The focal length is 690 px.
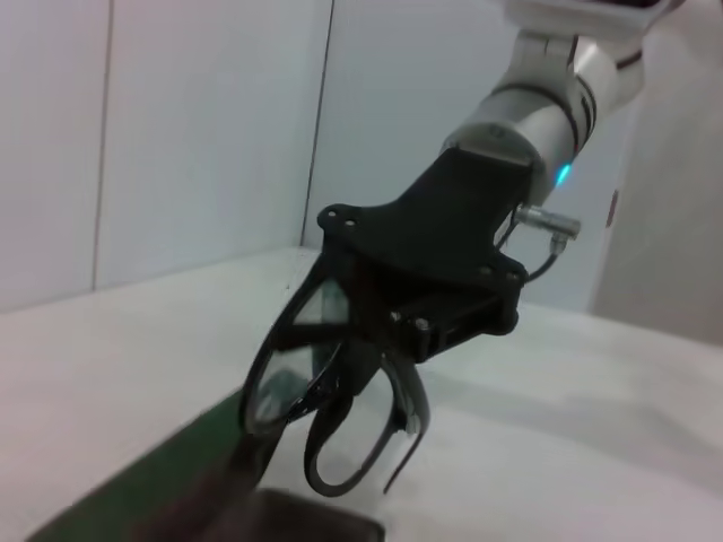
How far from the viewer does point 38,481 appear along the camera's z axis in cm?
33.4

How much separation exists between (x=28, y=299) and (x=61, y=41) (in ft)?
0.661

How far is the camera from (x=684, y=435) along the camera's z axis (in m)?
0.515

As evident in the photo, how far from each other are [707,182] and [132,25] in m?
0.640

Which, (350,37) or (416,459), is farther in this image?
(350,37)

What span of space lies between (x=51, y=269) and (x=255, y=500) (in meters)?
0.331

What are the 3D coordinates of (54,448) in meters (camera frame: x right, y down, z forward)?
(-0.157, 0.092, 0.364)

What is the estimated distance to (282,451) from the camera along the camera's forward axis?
0.397 meters

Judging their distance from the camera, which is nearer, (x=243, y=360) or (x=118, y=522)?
(x=118, y=522)

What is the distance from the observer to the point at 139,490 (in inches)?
8.02

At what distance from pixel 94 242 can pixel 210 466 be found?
1.365 feet

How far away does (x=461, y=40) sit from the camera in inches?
32.84

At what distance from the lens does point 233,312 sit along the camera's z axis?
63.2cm

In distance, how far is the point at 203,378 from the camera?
1.573 ft

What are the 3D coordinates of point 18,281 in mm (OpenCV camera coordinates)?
(-259, 6, 537)

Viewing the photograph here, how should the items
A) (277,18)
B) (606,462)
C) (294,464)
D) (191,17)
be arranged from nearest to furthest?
(294,464) < (606,462) < (191,17) < (277,18)

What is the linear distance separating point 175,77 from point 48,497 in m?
0.431

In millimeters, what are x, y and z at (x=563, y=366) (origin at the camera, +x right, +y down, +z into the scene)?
(190, 84, 629)

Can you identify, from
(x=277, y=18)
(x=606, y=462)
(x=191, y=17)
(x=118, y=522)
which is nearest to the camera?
(x=118, y=522)

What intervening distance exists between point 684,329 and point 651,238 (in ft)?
0.384

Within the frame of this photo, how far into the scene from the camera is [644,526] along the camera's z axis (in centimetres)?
37.9

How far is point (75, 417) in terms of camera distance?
1.312 feet

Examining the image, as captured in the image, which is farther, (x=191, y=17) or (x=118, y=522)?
(x=191, y=17)
